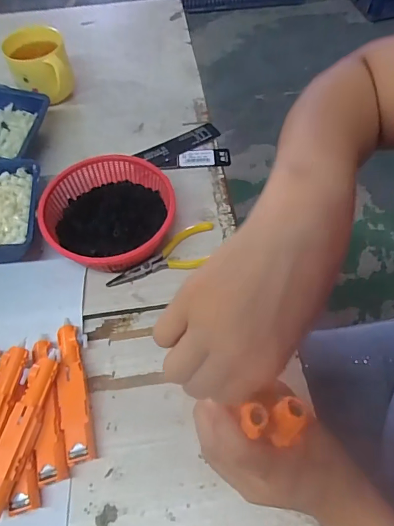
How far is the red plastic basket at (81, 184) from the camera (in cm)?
42.8
